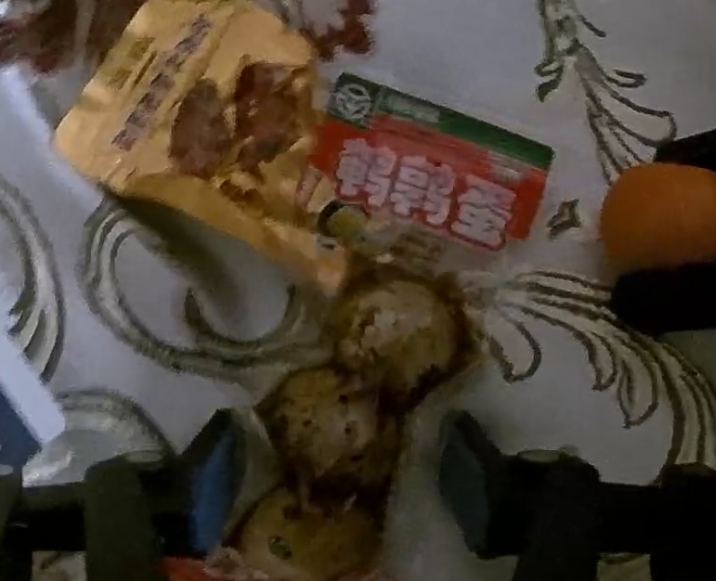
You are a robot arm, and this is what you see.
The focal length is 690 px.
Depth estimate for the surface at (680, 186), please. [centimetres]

From where the picture was taken, the surface at (680, 186) is about 14.5 cm away.

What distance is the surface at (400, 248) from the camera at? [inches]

The range from the camera to the surface at (400, 248) is 6.8 in.

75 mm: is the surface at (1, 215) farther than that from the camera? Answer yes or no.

Yes.

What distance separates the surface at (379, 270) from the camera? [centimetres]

From where the picture was taken, the surface at (379, 270) is about 16.9 cm away.

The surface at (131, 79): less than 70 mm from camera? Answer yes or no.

No.

